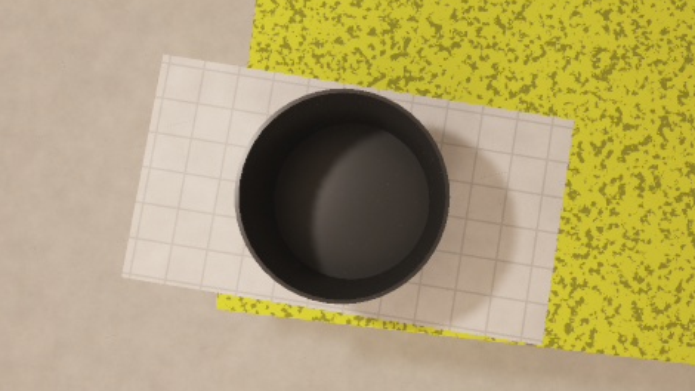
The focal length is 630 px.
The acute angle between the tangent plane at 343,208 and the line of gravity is 90 degrees.
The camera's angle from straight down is 4 degrees.
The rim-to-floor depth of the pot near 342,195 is 19 centimeters.
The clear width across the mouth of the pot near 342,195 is 23 centimeters.
